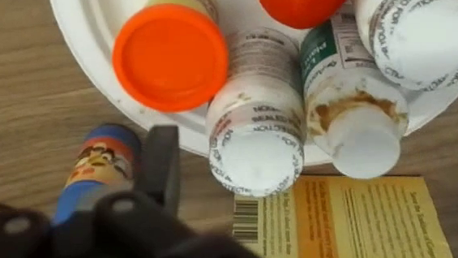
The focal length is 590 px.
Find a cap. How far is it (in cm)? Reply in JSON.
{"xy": [169, 44], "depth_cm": 25.6}
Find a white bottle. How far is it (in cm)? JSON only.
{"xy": [421, 27], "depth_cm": 21.2}
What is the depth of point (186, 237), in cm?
10.0
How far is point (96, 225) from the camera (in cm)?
11.2
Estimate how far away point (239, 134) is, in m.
0.240
